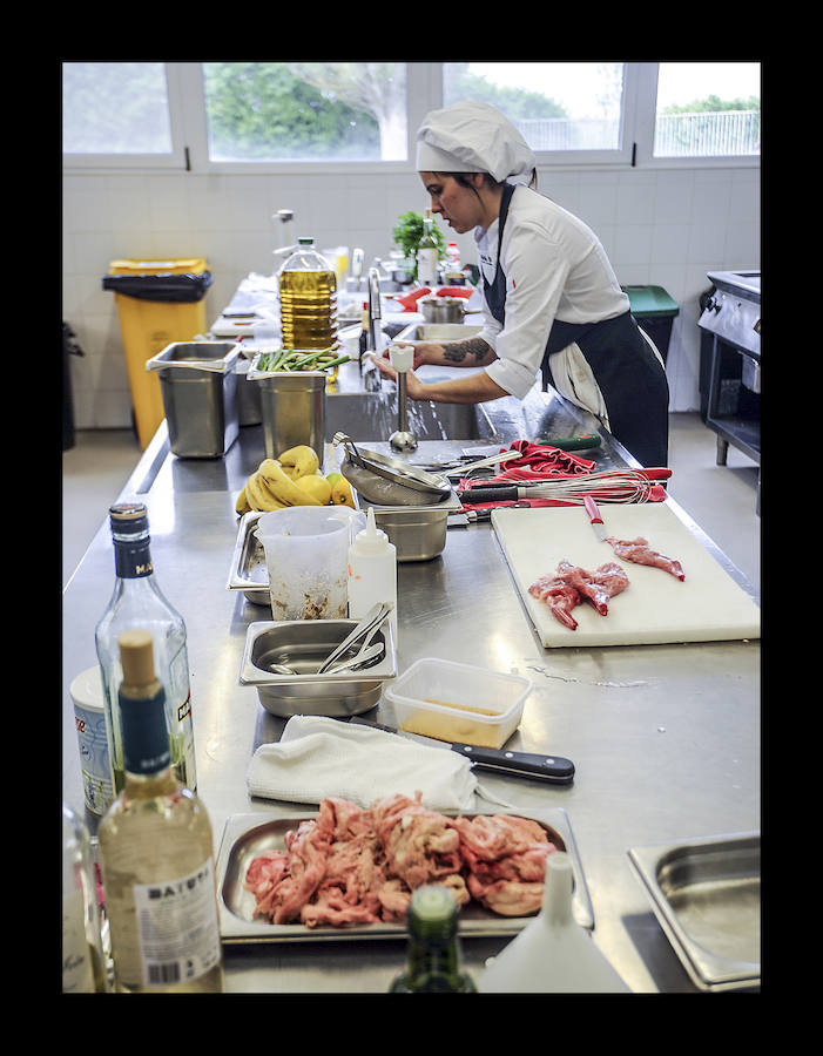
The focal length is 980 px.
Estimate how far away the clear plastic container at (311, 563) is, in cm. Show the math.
Edges: (310, 506), (310, 620)
Physical size ≈ 16.7 cm
Size in pixels = 620 − 506 = 114 px
Distance from the camera = focal length × physical size ÷ size in pixels = 980 × 16.7 ÷ 114 = 143.6 cm
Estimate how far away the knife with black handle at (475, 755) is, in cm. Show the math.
Edges: (351, 721), (572, 762)
Physical size ≈ 26.5 cm
Size in pixels = √((572 − 351)² + (762 − 721)²) = 225 px
Distance from the camera = focal length × physical size ÷ size in pixels = 980 × 26.5 ÷ 225 = 115.4 cm
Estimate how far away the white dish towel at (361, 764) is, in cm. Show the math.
Edges: (247, 767), (476, 777)
Physical size ≈ 26.5 cm
Size in pixels = √((476 − 247)² + (777 − 767)²) = 229 px
Distance from the camera = focal length × physical size ÷ size in pixels = 980 × 26.5 ÷ 229 = 113.4 cm
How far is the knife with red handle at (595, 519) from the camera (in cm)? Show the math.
Edges: (586, 495), (603, 542)
Physical size ≈ 9.8 cm
Size in pixels = √((603 − 586)² + (542 − 495)²) = 50 px
Distance from the camera = focal length × physical size ÷ size in pixels = 980 × 9.8 ÷ 50 = 192.1 cm
